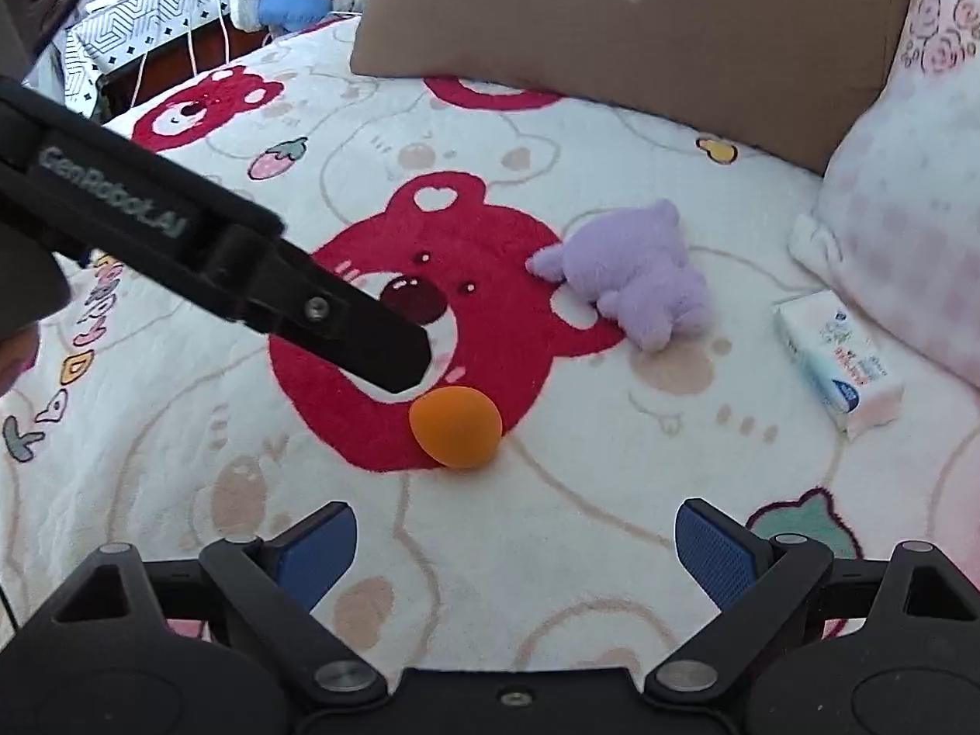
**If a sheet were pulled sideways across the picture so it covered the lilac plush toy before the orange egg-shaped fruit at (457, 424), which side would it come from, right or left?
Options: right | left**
right

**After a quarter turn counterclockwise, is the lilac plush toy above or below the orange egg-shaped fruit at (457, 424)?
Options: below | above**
above

